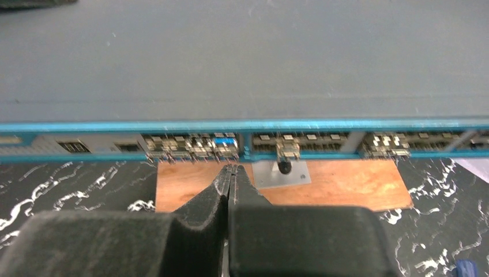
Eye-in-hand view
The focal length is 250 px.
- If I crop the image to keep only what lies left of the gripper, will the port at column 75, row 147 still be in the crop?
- yes
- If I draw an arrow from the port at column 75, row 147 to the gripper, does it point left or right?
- right
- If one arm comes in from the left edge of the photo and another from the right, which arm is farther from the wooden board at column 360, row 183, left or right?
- left
